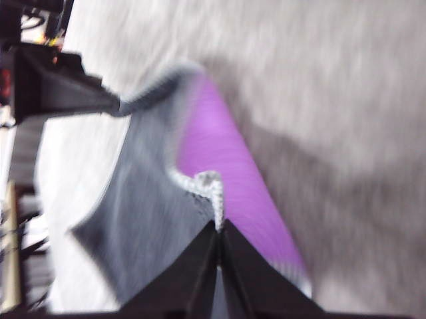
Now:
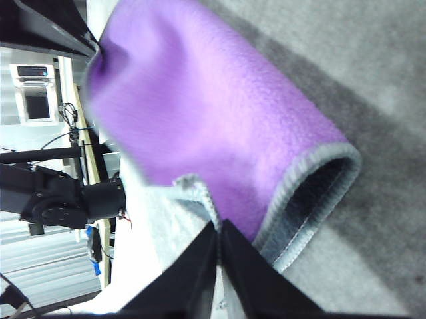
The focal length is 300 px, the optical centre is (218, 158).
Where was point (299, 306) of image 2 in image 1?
on the gripper
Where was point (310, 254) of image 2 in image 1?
out of view
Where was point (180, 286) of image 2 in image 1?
on the gripper
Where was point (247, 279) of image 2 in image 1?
on the gripper
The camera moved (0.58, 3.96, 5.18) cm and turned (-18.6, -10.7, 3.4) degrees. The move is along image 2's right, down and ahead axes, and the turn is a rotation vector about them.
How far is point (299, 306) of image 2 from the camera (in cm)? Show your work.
In image 1: it moves with the camera, so can't triangulate
Estimated depth ≈ 6.8 cm
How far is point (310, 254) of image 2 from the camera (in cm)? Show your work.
In image 1: out of view, so can't triangulate
Estimated depth ≈ 13.1 cm
